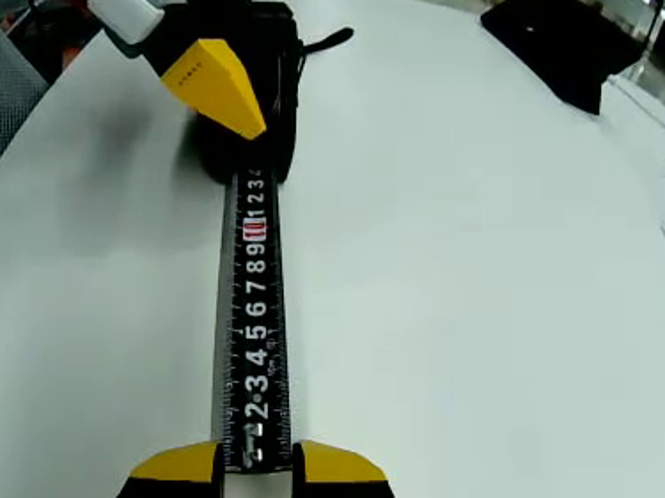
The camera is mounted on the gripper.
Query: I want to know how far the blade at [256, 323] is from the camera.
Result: 5.1 inches
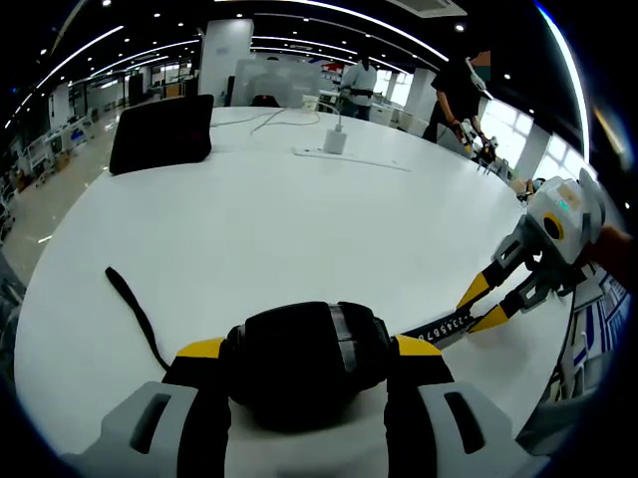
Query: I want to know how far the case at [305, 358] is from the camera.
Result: 2.9 inches
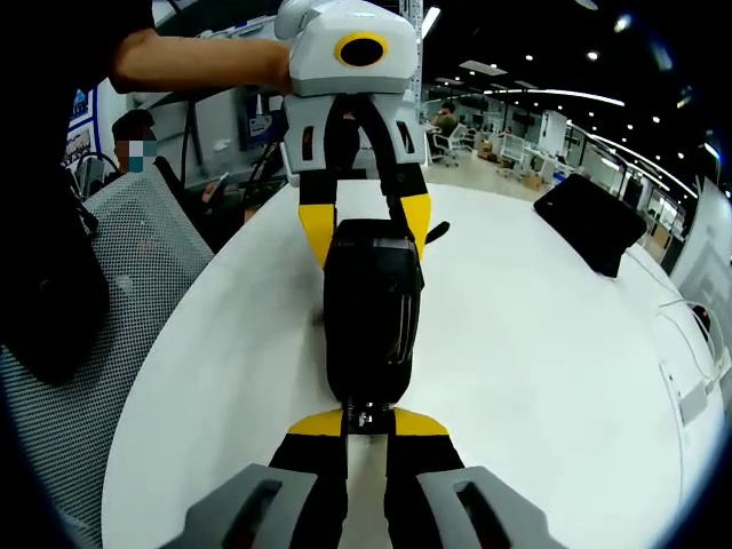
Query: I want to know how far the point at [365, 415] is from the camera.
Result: 4.6 inches
